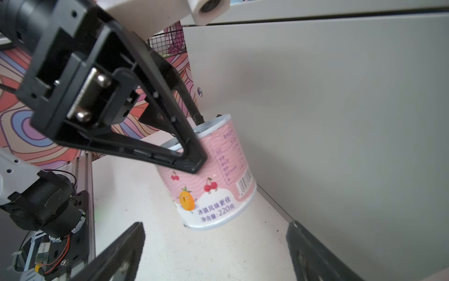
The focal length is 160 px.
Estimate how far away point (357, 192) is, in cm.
18.3
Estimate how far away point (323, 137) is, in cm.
19.3
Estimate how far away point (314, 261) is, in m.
0.071
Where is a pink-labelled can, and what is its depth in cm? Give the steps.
Location: (211, 195)
Opposite edges: (169, 192), (246, 159)
Apparent span = √((246 - 169)² + (192 - 159)²) = 84 px
Physical span ≈ 6.3 cm
Depth = focal length × physical span / apparent span = 160 × 6.3 / 84 = 12.0 cm
